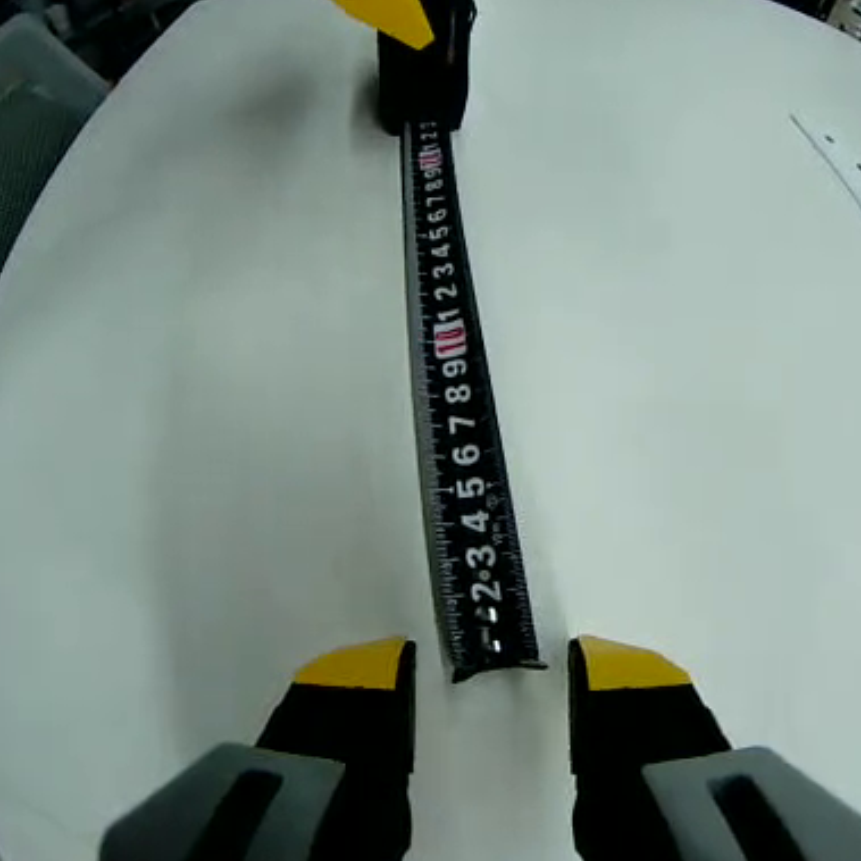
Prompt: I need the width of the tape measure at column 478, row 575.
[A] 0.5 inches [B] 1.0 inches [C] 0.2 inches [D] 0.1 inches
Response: B

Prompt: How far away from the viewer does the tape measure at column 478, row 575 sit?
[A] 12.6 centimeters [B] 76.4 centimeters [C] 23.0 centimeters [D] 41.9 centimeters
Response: A

